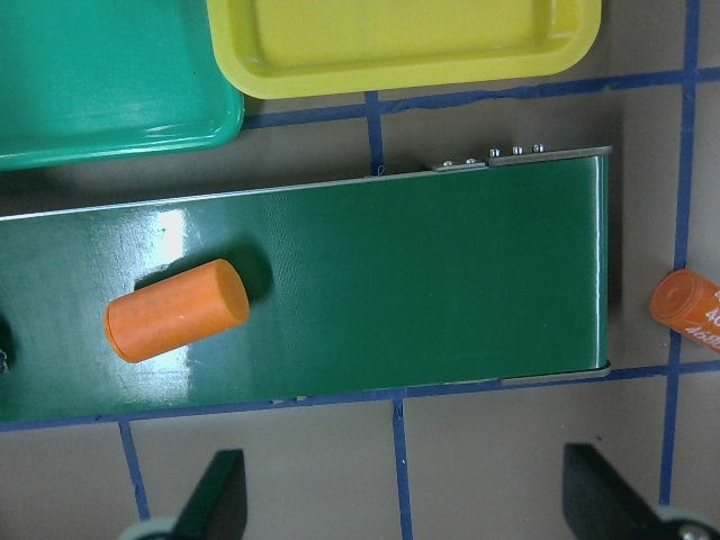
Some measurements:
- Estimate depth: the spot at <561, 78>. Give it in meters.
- Relative to the camera, the spot at <561, 78> sits at a depth of 0.388m.
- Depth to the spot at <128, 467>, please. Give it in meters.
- In this image, the depth of the spot at <128, 467> is roughly 0.480m.
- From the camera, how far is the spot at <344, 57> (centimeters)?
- The depth of the spot at <344, 57> is 38.5cm.
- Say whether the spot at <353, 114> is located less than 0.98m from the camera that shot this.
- yes
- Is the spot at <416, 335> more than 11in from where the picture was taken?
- yes
